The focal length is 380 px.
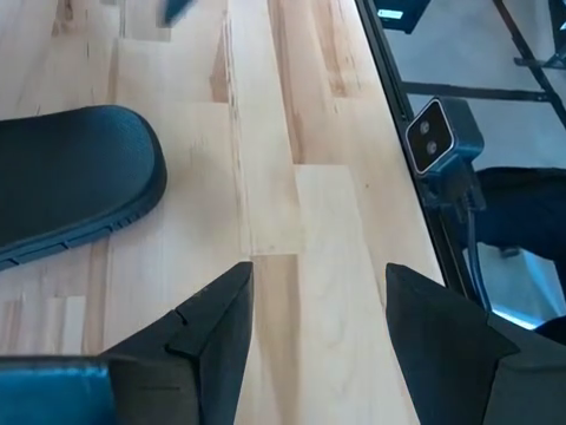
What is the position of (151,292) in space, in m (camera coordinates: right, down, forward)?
(-0.074, 0.045, 0.216)

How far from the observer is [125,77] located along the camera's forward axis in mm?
285

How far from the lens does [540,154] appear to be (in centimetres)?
158.3

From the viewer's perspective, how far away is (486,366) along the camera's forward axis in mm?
60

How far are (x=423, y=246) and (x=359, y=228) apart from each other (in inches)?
1.92

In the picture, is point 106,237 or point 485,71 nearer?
point 106,237

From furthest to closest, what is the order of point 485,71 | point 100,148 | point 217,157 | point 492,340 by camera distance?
point 485,71 > point 217,157 > point 100,148 > point 492,340

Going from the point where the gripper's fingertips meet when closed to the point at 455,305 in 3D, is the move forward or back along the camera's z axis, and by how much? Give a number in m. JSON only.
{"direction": "back", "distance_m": 0.032}

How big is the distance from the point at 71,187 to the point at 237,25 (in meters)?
0.208

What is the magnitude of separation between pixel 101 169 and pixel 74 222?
0.037m

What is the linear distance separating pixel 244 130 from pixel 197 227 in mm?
86

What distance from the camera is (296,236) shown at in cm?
25.0

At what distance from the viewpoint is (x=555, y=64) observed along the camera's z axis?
1.902 metres

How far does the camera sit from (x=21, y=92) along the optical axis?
26.2 centimetres

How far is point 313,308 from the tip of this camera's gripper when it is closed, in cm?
12.7

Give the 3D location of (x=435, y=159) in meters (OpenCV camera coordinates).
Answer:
(0.107, -0.037, 0.266)

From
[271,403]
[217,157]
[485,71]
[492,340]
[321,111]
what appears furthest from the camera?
[485,71]

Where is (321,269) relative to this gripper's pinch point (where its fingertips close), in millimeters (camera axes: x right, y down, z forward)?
(12, 16, 134)

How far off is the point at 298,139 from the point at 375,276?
116 mm

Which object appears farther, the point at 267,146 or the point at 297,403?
the point at 267,146

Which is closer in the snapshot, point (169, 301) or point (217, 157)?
point (169, 301)

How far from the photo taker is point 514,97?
1738 mm

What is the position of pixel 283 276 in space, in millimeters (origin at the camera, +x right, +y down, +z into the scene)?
(0, 40, 236)

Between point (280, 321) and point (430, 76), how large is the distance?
5.695 feet

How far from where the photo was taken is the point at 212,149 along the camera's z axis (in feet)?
0.886

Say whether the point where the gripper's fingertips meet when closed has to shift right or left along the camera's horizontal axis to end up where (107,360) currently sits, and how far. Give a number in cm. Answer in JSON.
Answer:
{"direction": "left", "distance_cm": 2.8}

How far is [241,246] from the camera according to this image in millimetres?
240
